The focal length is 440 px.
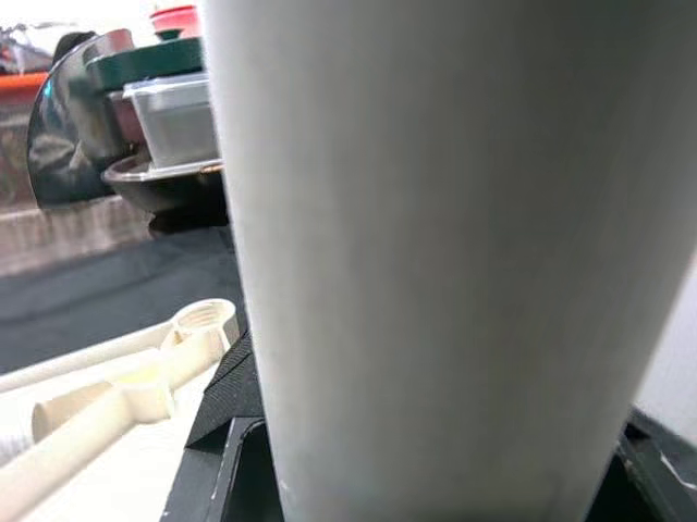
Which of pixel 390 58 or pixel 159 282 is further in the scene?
pixel 159 282

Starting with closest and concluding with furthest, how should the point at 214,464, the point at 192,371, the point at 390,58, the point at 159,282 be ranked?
1. the point at 390,58
2. the point at 214,464
3. the point at 192,371
4. the point at 159,282

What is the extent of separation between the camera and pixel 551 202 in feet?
0.13

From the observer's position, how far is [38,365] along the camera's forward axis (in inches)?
13.75

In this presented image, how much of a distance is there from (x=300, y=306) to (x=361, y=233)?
0.01m

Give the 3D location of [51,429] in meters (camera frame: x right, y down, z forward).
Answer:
(-0.197, 0.116, 0.290)

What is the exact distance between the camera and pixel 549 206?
39 millimetres

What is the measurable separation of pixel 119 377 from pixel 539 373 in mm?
350

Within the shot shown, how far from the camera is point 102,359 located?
0.36m

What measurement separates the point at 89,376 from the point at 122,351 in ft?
0.13

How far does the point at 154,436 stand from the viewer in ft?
0.96

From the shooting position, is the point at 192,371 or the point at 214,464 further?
the point at 192,371

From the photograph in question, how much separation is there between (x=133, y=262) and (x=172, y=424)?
37.0 cm

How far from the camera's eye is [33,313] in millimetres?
491

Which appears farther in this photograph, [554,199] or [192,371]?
[192,371]

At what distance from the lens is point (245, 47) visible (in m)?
0.04

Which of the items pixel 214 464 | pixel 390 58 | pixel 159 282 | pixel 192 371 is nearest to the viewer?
pixel 390 58

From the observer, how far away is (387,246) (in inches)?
1.65

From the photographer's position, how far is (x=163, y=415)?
0.998ft

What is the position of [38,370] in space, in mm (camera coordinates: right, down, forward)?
(-246, 92, 347)

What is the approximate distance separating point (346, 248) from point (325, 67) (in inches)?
0.64

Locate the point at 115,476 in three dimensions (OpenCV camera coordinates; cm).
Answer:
(-14.3, 13.7, 26.9)
